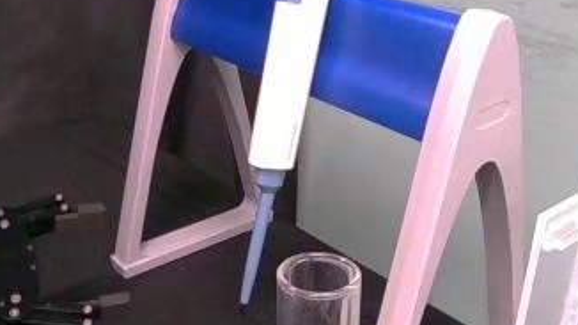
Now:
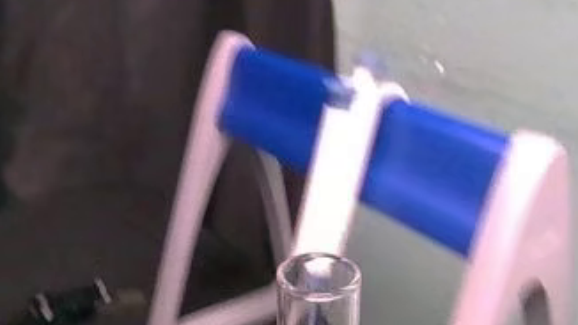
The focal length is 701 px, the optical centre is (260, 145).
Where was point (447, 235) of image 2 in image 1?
[401, 124]
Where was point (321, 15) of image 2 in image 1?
out of view
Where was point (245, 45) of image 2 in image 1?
out of view
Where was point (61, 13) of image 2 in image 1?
out of view
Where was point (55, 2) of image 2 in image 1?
out of view
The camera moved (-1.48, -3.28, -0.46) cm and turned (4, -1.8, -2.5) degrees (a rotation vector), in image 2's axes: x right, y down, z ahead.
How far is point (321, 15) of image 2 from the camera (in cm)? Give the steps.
Same point in image 1: out of view, so can't triangulate
Depth ≈ 97.9 cm
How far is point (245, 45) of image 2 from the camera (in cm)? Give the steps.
Same point in image 1: out of view, so can't triangulate
Depth ≈ 54.3 cm
